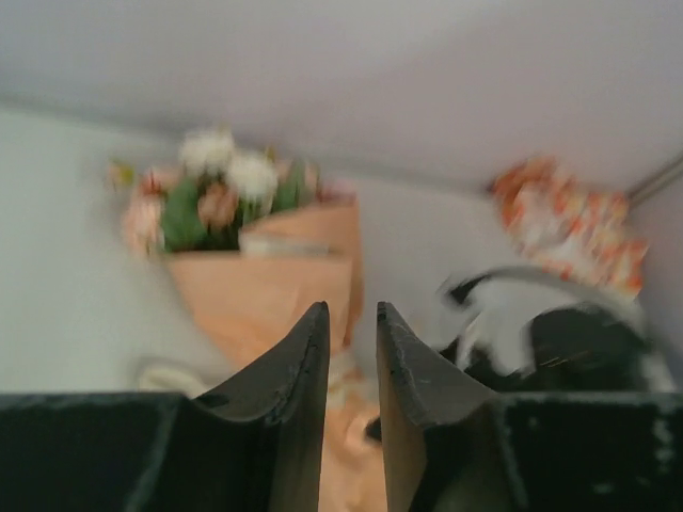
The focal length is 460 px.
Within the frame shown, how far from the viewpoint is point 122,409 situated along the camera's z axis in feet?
0.110

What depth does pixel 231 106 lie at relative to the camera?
2.101 feet

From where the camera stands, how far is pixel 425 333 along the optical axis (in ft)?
2.078

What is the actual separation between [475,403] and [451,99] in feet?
2.157

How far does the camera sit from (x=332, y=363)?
1.582 ft

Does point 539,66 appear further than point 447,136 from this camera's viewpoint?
No

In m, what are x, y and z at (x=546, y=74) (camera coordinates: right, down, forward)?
(0.290, -0.257, 0.635)

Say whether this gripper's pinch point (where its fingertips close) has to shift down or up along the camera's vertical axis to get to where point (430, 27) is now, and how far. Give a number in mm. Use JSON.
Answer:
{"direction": "up", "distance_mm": 300}

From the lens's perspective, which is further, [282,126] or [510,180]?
[510,180]

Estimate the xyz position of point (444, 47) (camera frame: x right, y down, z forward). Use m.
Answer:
(0.133, -0.269, 0.586)

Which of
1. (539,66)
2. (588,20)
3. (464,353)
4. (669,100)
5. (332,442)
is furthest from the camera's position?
(669,100)

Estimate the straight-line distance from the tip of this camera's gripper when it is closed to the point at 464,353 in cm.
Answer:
24.1

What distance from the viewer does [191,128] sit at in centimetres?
66.7

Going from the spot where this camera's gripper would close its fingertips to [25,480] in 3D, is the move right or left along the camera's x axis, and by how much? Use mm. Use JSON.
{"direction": "left", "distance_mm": 24}

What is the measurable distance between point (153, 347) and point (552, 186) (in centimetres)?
68.4

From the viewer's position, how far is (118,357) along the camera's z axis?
48.5cm

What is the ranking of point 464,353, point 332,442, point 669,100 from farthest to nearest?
1. point 669,100
2. point 332,442
3. point 464,353

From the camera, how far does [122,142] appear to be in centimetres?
61.6

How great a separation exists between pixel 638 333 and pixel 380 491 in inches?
11.86

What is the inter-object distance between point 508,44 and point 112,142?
1.755 feet

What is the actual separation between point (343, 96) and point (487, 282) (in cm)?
38.5

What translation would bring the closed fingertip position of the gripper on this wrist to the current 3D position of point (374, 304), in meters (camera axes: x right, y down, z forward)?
(0.042, 0.048, 0.477)

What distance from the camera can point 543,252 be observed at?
778 millimetres

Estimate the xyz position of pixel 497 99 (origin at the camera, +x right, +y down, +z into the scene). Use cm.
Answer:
(23.2, -23.1, 66.9)

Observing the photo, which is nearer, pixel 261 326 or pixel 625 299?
pixel 261 326

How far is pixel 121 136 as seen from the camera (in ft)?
2.036

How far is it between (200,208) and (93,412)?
0.492m
